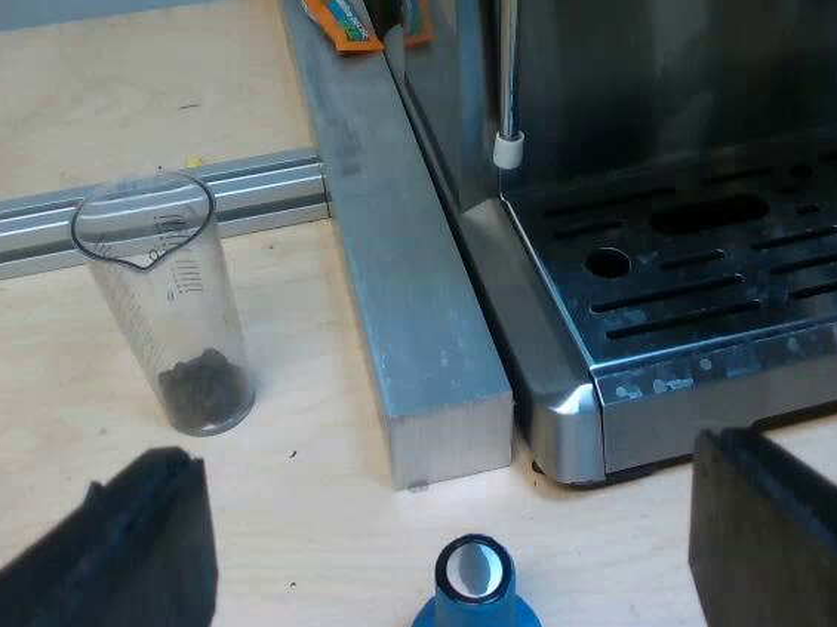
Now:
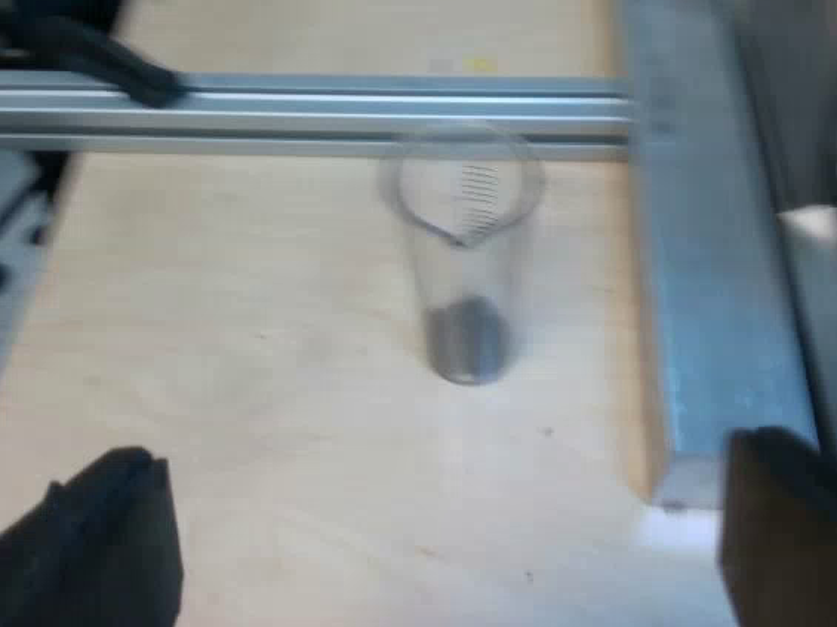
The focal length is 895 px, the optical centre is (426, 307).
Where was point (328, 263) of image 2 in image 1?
[60, 361]
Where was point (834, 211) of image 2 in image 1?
[491, 201]
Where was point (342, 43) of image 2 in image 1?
[56, 174]
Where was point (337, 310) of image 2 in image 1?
[73, 400]
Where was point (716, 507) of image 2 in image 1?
[453, 477]
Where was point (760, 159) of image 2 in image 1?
[429, 178]
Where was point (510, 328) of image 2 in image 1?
[234, 363]
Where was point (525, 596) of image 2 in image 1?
[291, 605]
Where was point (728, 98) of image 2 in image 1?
[395, 138]
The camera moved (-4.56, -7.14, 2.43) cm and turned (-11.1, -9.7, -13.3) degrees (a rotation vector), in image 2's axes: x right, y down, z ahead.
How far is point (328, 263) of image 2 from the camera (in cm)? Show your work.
In image 1: (60, 361)
Lens distortion: small
With the camera's turn undone = (60, 361) rotated by (11.1, 9.7, 13.3) degrees = (239, 124)
Shift in y = 124 - 263 = -139 px
Pixels from centre = 124 - 307 = -183 px
Depth = (focal length * move down - pixels from centre * move ahead) / shift = (895 * (-7.14) - (-183) * 2.43) / (-139) = (-6390.3 - (-444.69)) / (-139) = -5945.61 / (-139) = 42.8 cm
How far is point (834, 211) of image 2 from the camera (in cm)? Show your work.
In image 1: (491, 201)
Lens distortion: small
With the camera's turn undone = (491, 201) rotated by (11.1, 9.7, 13.3) degrees = (698, 52)
Shift in y = 52 - 211 = -159 px
Pixels from centre = 52 - 307 = -255 px
Depth = (focal length * move down - pixels from centre * move ahead) / shift = (895 * (-7.14) - (-255) * 2.43) / (-159) = (-6390.3 - (-619.65)) / (-159) = -5770.65 / (-159) = 36.3 cm
